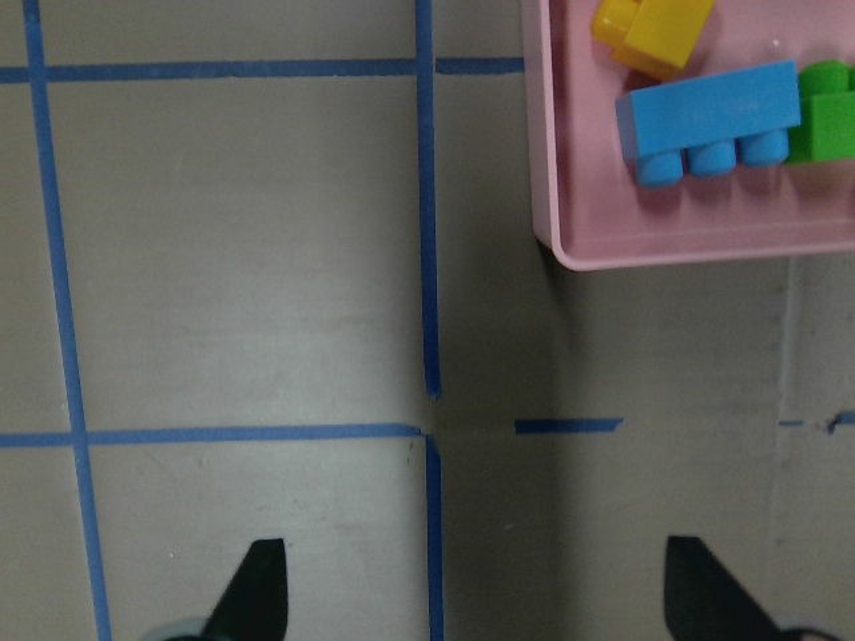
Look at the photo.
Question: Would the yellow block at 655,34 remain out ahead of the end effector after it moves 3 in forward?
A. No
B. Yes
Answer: B

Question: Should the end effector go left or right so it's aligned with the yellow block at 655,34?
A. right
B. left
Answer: A

